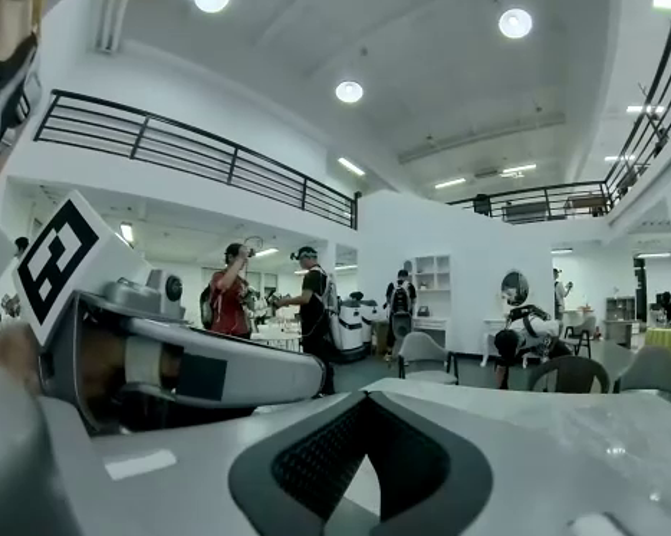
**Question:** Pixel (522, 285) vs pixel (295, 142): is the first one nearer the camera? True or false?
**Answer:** True

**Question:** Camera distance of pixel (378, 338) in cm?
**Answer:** 371

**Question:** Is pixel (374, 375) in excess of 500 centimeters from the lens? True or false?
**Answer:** False

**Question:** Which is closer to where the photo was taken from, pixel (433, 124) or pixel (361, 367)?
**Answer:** pixel (361, 367)

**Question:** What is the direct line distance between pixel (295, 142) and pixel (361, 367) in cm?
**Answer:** 453

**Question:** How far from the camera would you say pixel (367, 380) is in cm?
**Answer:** 255

